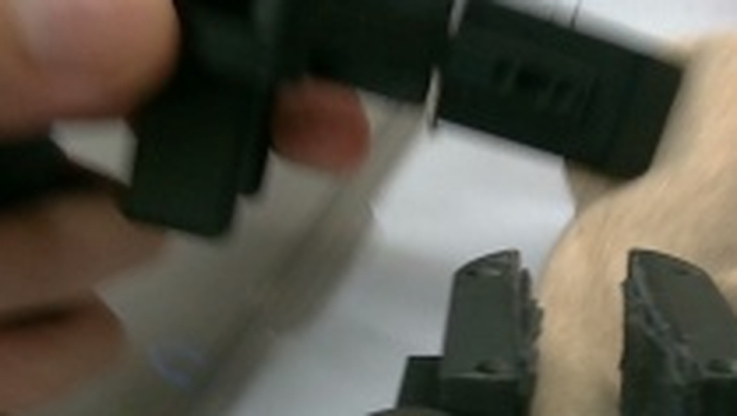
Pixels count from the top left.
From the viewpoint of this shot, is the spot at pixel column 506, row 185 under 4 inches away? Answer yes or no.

No.

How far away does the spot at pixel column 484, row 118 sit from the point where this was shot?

5.4 inches.

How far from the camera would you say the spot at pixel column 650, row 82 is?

5.2 inches.

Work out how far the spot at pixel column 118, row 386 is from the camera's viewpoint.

9.1 inches.

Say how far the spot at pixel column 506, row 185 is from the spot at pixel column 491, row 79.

3.3 inches.

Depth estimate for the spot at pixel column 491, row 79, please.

5.3 inches.

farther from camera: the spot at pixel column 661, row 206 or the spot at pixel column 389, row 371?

The spot at pixel column 389, row 371.

